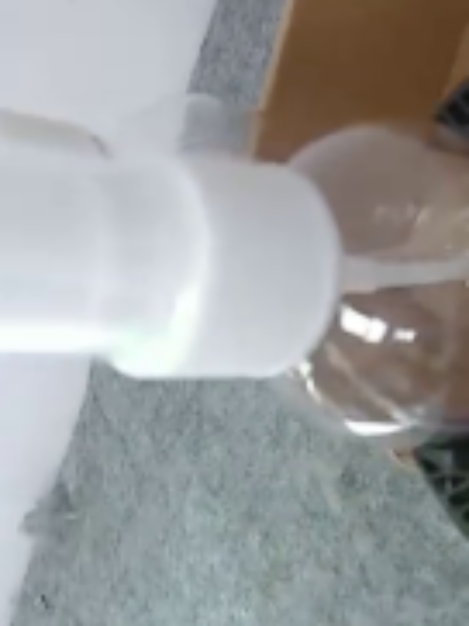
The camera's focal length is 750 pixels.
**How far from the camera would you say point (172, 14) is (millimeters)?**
approximately 305 millimeters

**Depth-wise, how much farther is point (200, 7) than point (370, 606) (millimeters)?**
approximately 93 millimeters

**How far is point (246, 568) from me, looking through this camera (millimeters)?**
approximately 265 millimeters

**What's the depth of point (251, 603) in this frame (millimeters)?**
approximately 261 millimeters

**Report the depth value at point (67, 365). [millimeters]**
approximately 370 millimeters

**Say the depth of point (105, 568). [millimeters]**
approximately 355 millimeters

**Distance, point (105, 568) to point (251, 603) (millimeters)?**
approximately 117 millimeters

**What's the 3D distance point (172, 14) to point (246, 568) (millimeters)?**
approximately 215 millimeters

